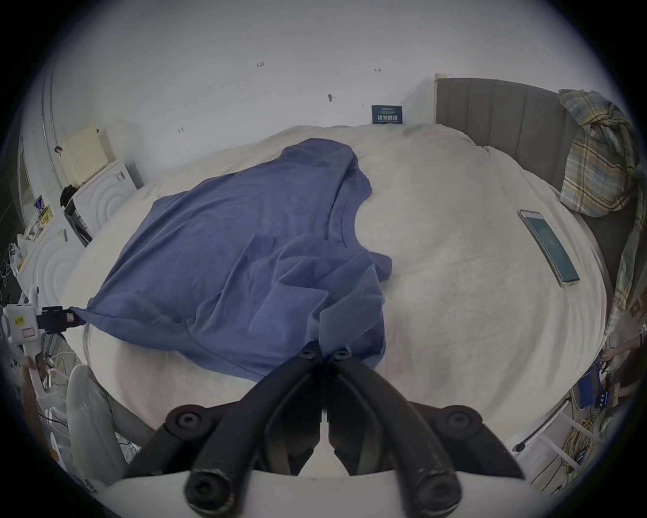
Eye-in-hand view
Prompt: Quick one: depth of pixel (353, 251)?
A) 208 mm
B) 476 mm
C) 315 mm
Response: A

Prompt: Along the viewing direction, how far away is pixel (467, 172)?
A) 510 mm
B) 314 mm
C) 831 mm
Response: B

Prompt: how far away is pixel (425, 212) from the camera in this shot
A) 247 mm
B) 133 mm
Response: A

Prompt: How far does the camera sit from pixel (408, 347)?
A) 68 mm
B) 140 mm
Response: B

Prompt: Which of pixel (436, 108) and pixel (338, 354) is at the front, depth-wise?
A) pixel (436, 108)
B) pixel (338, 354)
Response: B

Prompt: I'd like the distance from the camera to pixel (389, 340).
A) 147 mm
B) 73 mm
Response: A

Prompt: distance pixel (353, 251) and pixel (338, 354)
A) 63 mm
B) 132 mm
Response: B

